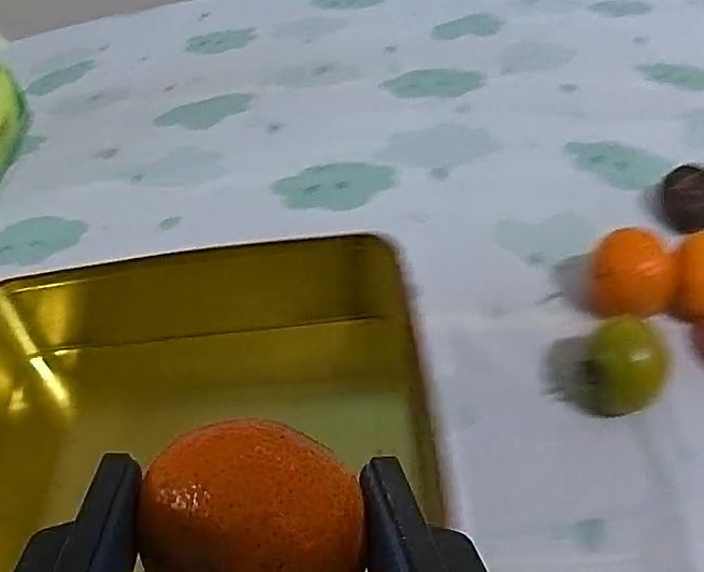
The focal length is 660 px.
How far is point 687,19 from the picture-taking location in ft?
1.669

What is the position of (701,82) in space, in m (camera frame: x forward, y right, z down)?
(0.425, 0.263, -0.148)

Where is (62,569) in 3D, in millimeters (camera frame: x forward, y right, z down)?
(77, -38, 38)

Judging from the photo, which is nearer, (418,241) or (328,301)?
(328,301)

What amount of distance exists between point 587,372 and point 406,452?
0.243 ft

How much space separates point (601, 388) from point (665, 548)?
0.211ft

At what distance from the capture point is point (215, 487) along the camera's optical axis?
9.7 centimetres

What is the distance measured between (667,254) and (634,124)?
0.534ft

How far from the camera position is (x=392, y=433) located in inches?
9.66

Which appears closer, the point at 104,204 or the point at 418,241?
the point at 418,241

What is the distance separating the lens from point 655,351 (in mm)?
228

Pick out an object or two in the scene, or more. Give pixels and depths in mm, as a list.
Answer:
- gold tray (137,314): 273 mm
- table (459,88): 430 mm
- green tomato (626,362): 226 mm
- orange mandarin (254,533): 94 mm

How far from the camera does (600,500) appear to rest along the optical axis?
0.712 ft

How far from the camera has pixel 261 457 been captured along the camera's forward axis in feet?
0.333

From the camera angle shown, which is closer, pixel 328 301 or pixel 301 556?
pixel 301 556

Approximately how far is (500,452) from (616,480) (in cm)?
4.6

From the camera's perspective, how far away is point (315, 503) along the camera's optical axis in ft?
0.325

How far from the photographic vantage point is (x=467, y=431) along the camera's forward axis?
244 mm
